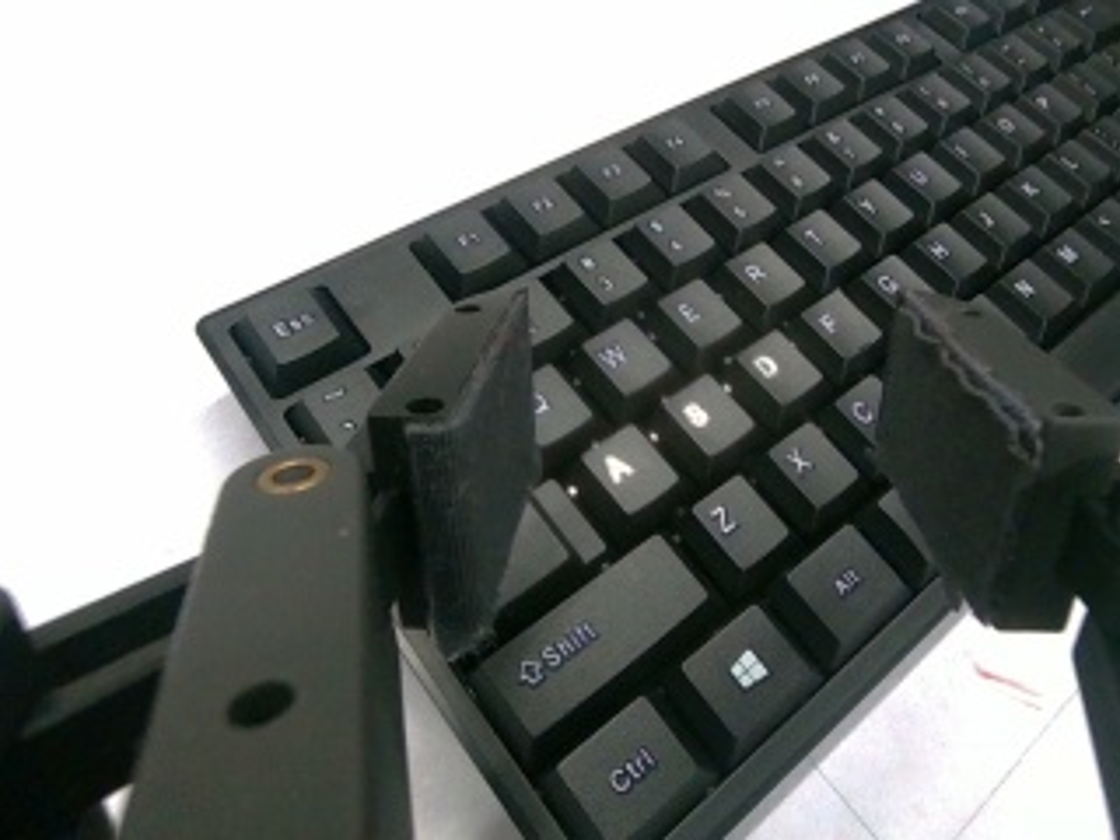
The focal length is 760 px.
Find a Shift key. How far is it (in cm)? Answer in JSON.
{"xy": [558, 677], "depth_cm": 11.6}
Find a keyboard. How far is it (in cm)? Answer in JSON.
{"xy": [1083, 166], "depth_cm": 19.6}
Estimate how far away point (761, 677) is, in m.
0.121
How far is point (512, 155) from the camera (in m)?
0.199
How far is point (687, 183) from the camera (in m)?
0.176
